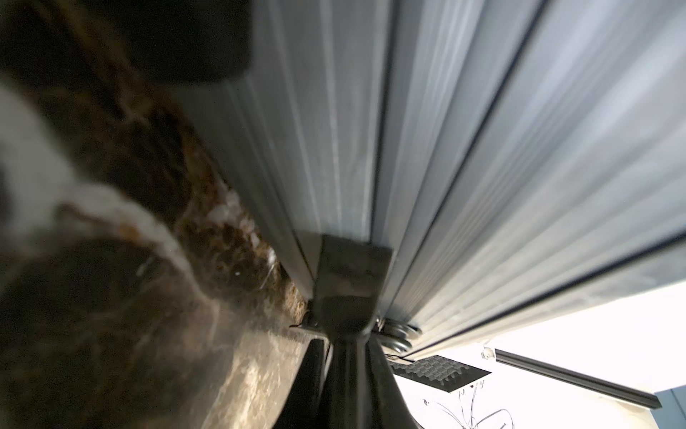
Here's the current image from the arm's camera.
As seen in the photo, which lies farther from the camera: the spot at pixel (189, 267) or the spot at pixel (228, 319)?
[a] the spot at pixel (228, 319)
[b] the spot at pixel (189, 267)

a

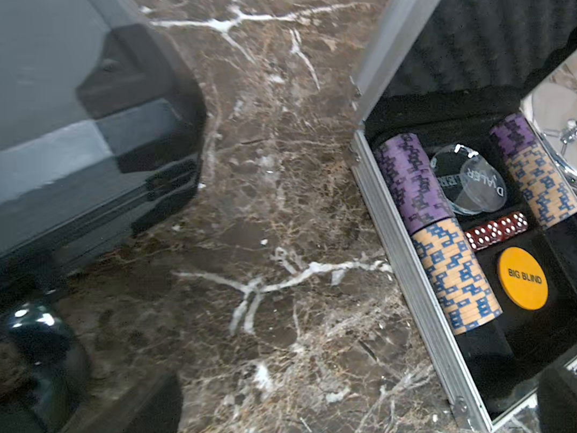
As seen in the photo, which lies farther from the camera: the spot at pixel (473, 268) or the spot at pixel (196, 136)?
[a] the spot at pixel (196, 136)
[b] the spot at pixel (473, 268)

b

